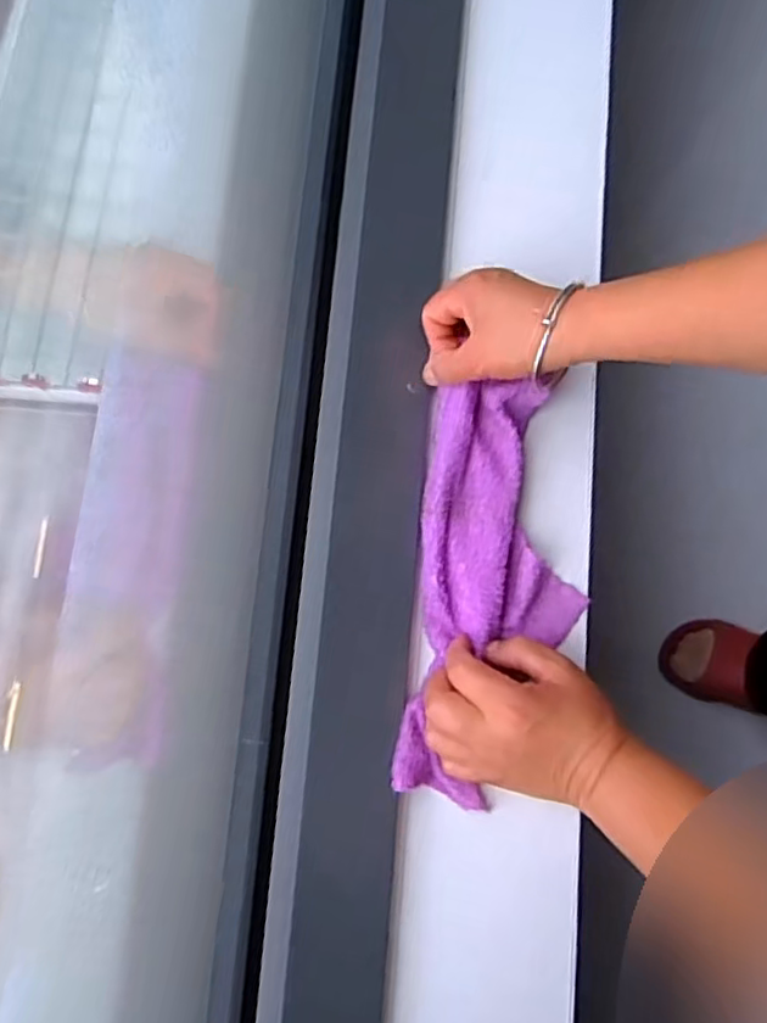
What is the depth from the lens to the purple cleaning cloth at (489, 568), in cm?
51.0
